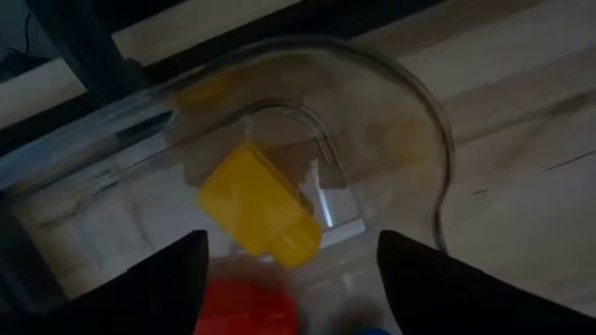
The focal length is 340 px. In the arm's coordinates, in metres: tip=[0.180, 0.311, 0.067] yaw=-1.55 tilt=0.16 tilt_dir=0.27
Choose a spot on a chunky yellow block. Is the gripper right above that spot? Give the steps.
Chunky yellow block: at (258, 202)
Spot straight below the gripper: (295, 221)
Gap right in the picture ≈ -0.015 m
Gap up in the picture ≈ 0.008 m
Picture right, in the arm's axes = (cos(yaw), sin(yaw)) = (cos(-1.55), sin(-1.55)) = (0.021, -1.000)
Picture up, in the arm's axes = (-sin(yaw), cos(yaw)) = (1.000, 0.021)
Move = gap right × picture right + gap up × picture up = -0.015 × (0.021, -1.000) + 0.008 × (1.000, 0.021) = (0.008, 0.015) m
New position = tip + move = (0.180, 0.311) + (0.008, 0.015) = (0.188, 0.326) m
Distance to move = √(0.008² + 0.015²) = 0.017 m
Lined up (within 0.02 m)? 0.017 < 0.02, so yes
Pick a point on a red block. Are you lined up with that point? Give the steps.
Red block: at (239, 322)
Spot straight below the gripper: (295, 221)
Gap right in the picture ≈ -0.024 m
Gap up in the picture ≈ -0.051 m
Picture right, in the arm's axes = (cos(yaw), sin(yaw)) = (cos(-1.55), sin(-1.55)) = (0.021, -1.000)
Picture up, in the arm's axes = (-sin(yaw), cos(yaw)) = (1.000, 0.021)
Move = gap right × picture right + gap up × picture up = -0.024 × (0.021, -1.000) + (-0.051) × (1.000, 0.021) = (-0.052, 0.023) m
New position = tip + move = (0.180, 0.311) + (-0.052, 0.023) = (0.128, 0.334) m
Distance to move = √((-0.052)² + 0.023²) = 0.057 m
Lined up (within 0.02 m)? 0.057 ≥ 0.02, so no
